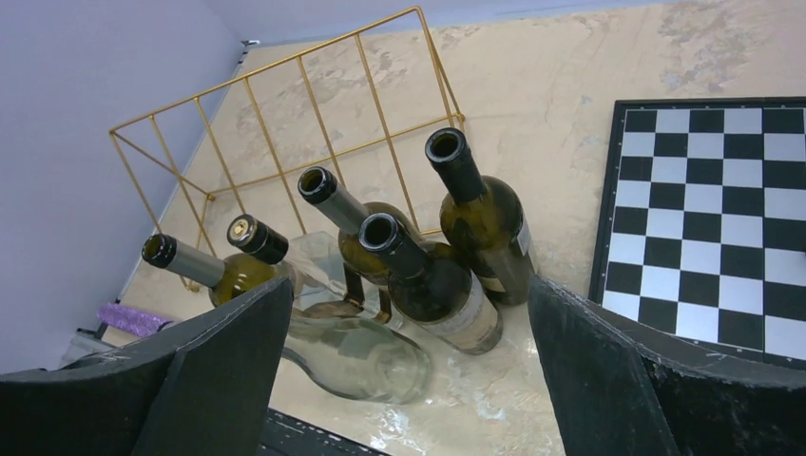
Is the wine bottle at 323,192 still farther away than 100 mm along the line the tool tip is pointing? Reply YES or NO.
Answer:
YES.
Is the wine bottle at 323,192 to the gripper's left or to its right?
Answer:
Left.
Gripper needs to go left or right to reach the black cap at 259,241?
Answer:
Left.
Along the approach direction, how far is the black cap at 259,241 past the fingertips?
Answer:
14.4 cm.
